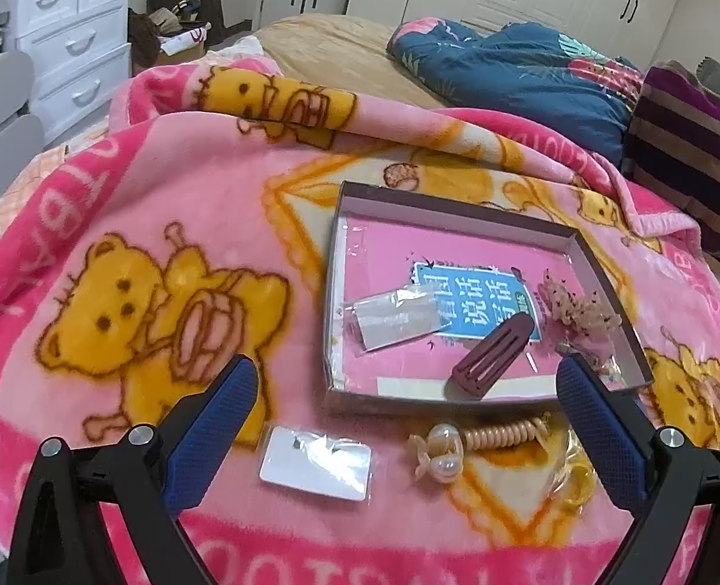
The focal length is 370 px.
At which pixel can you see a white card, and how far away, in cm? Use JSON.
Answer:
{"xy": [316, 464], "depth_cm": 21.1}

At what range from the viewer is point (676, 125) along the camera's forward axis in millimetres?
438

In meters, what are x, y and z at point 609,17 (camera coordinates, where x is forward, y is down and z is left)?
(1.637, -1.978, -1.757)

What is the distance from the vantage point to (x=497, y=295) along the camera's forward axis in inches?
13.62

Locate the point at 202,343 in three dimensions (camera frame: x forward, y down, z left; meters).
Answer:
(0.258, 0.040, 0.119)

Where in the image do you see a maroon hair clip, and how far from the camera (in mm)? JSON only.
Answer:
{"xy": [492, 356], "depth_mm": 289}

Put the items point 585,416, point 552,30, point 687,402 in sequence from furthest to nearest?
point 552,30 > point 687,402 > point 585,416

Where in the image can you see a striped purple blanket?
[717, 171]

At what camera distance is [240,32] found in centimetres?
247.2

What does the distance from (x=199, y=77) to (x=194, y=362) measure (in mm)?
352

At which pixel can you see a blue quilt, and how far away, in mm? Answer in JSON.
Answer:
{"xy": [525, 75], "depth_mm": 573}

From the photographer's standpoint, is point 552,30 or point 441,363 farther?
point 552,30

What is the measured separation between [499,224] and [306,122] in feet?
0.907

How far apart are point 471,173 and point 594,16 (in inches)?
102.51

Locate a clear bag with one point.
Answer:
[394,317]

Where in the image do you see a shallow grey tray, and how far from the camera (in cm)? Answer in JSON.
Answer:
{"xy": [455, 221], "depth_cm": 39.9}

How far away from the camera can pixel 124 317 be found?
0.831 feet

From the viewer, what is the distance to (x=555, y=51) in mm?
556

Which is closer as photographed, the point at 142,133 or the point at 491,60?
the point at 142,133

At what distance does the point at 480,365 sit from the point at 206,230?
0.277m

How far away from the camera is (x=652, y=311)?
0.379 meters

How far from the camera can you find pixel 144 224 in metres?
0.317

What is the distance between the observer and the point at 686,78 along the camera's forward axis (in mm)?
399
